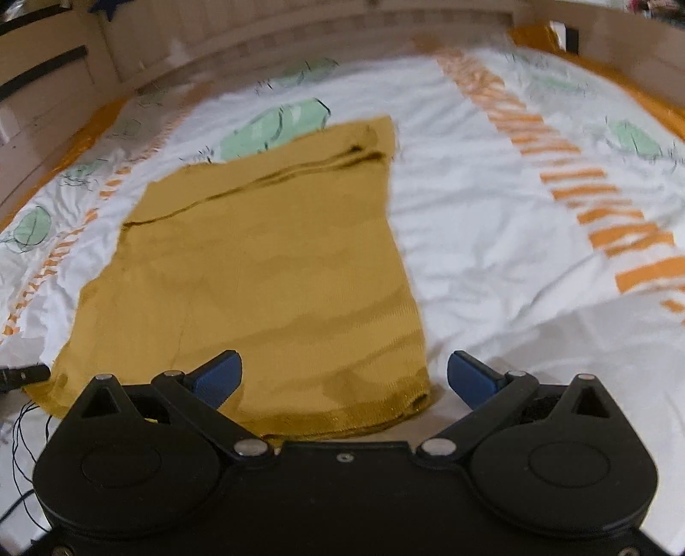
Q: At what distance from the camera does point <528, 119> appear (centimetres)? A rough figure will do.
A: About 38 cm
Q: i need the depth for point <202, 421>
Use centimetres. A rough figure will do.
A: About 6 cm
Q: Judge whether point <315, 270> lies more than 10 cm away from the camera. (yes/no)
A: Yes
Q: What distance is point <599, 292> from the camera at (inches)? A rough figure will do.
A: About 7 in
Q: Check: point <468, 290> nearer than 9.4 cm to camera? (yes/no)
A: No
